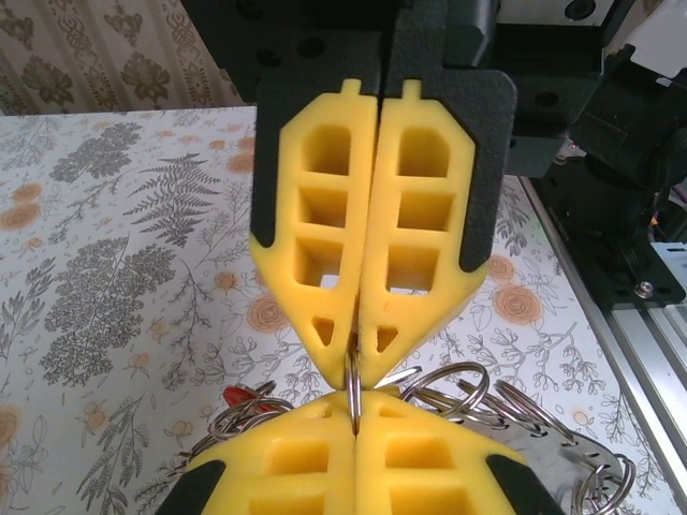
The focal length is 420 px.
Camera-to-surface at column 22, row 101 range (mm)? A rough figure will do. Answer: about 621 millimetres
What depth would a depth sensor at the camera report for the surface at column 472, row 98 (mm)? A rough figure will do. Answer: about 82 millimetres
Q: distance between the surface at column 365, row 422 and the surface at column 494, row 368 (mm)? A rough figure will do. Answer: about 260 millimetres
Compute the depth of the surface at column 427, row 333 in camera coordinates. (in mm) A rough figure will do. Answer: about 87 millimetres
Range to the surface at column 319, row 32 (mm)? A rough figure will do. Answer: about 93 millimetres
Work out how far the surface at column 365, row 422 is from the camera's viewpoint. (in mm) A rough figure will do. Answer: about 75 millimetres
Camera distance of the surface at column 53, row 418 (mm)? A rough figure will do. Answer: about 288 millimetres
